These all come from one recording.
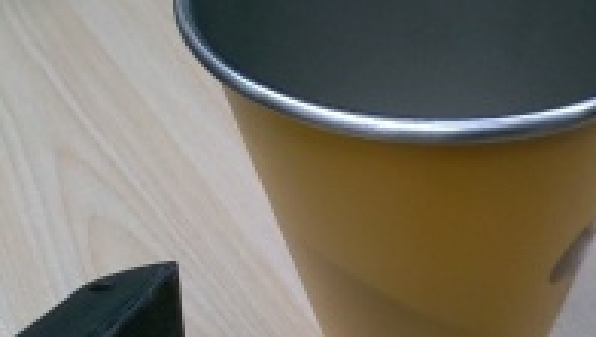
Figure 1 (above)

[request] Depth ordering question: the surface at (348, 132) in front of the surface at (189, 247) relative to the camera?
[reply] Yep.
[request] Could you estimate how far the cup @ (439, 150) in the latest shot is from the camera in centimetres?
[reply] 9 centimeters.
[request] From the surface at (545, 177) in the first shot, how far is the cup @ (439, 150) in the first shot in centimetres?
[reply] 2 centimeters.
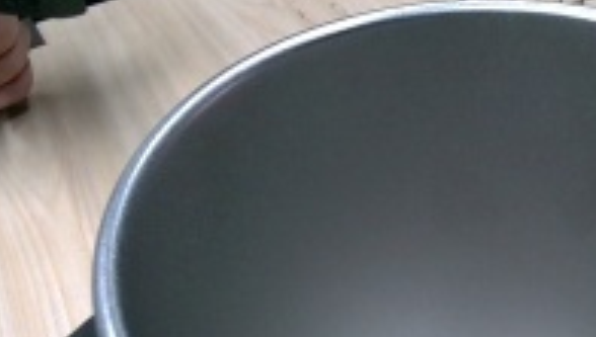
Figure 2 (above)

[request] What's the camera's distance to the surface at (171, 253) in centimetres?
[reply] 8 centimeters.
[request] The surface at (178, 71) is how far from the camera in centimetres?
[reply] 46 centimeters.
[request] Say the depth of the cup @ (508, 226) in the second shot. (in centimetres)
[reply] 10 centimeters.
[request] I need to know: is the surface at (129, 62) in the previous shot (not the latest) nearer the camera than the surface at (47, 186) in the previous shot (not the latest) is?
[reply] Nope.
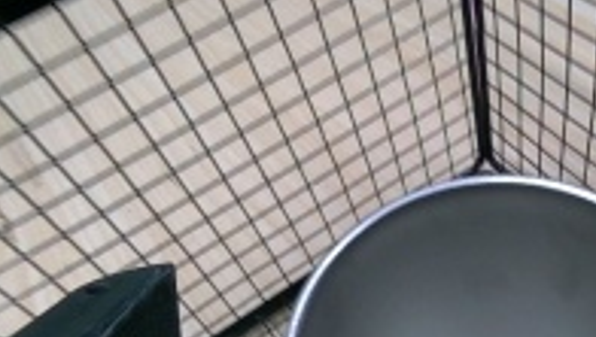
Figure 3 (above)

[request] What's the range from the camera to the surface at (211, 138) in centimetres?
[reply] 36 centimeters.
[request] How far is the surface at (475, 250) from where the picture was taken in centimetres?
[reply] 16 centimeters.
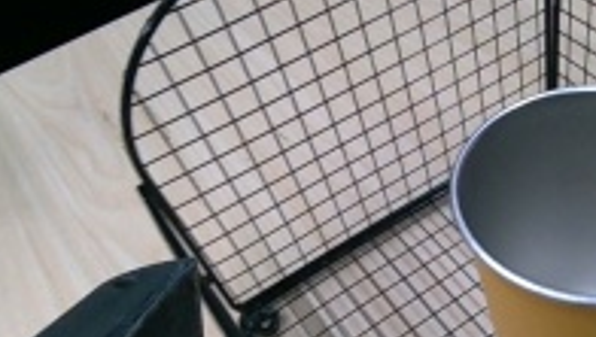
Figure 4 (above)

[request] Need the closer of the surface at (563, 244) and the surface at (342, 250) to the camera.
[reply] The surface at (563, 244).
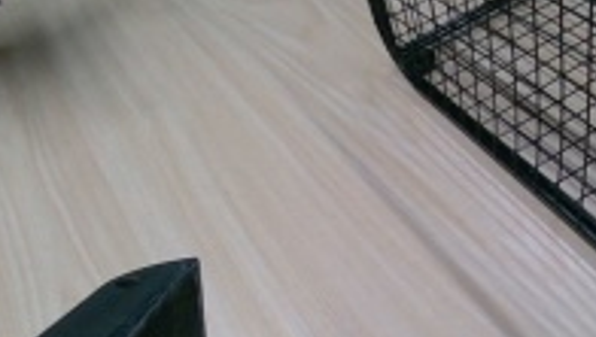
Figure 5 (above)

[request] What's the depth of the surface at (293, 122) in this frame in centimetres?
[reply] 35 centimeters.
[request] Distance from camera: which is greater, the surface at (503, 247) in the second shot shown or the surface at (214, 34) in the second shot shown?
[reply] The surface at (214, 34) in the second shot shown.
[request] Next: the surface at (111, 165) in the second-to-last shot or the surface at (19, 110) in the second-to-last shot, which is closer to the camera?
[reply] The surface at (111, 165) in the second-to-last shot.
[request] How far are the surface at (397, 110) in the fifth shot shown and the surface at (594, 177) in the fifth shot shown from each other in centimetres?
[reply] 11 centimeters.
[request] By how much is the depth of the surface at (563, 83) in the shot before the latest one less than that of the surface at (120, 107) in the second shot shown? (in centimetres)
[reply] 7 centimeters.
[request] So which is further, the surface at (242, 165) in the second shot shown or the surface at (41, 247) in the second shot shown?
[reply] The surface at (41, 247) in the second shot shown.
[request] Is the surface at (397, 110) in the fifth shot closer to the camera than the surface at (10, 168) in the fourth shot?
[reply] Yep.
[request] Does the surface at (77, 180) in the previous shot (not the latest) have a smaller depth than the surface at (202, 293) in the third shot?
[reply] Nope.
